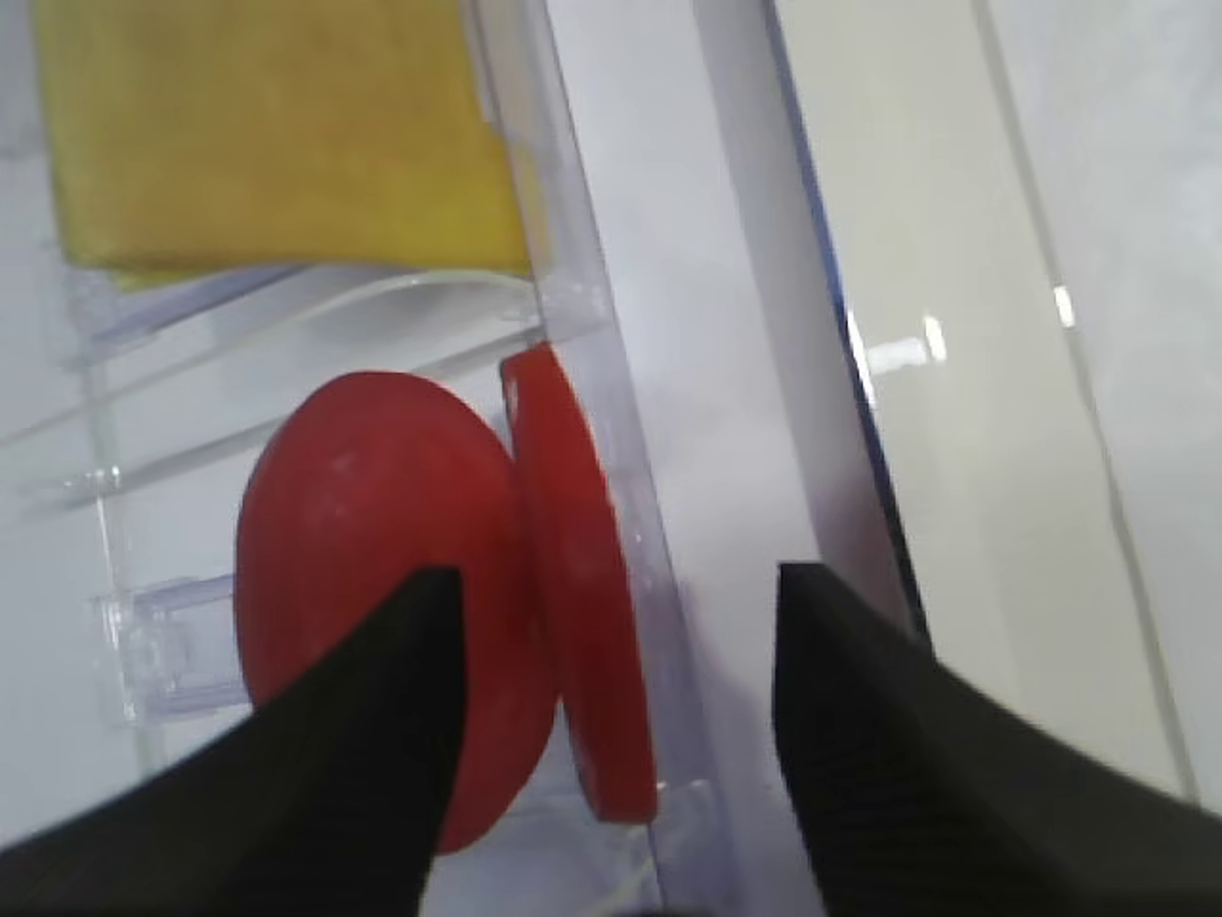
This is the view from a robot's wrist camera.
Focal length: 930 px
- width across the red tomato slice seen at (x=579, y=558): 1.3 cm
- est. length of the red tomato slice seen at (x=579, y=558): 7.4 cm
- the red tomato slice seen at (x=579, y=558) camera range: 13.7 cm
